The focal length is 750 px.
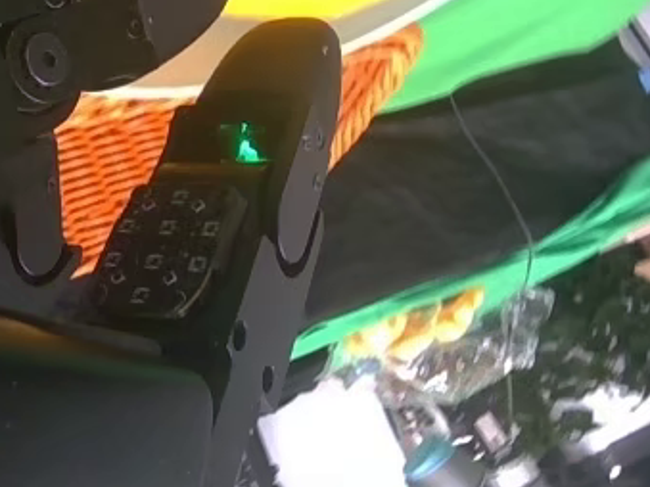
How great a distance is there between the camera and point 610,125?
1.139m

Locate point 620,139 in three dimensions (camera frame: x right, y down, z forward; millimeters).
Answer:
(427, -155, 1138)

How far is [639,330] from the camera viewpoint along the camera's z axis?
4915 millimetres

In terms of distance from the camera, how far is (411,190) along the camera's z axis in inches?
41.03

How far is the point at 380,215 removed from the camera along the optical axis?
1022 mm

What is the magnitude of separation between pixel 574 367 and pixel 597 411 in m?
0.296

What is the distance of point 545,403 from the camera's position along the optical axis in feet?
15.481

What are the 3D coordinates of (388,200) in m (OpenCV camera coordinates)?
(0.083, -0.060, 1.030)

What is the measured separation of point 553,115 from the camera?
112.0 centimetres

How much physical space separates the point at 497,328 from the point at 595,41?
0.506 meters

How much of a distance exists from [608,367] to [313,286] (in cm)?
431.0

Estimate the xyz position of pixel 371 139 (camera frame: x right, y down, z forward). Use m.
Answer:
(0.062, -0.147, 1.047)

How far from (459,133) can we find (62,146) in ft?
2.572

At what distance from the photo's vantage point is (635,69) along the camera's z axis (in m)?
1.197

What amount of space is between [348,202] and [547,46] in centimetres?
43.0

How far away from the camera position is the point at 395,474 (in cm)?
202.8

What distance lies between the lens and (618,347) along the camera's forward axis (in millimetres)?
4885

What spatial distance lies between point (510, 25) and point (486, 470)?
88.3 centimetres
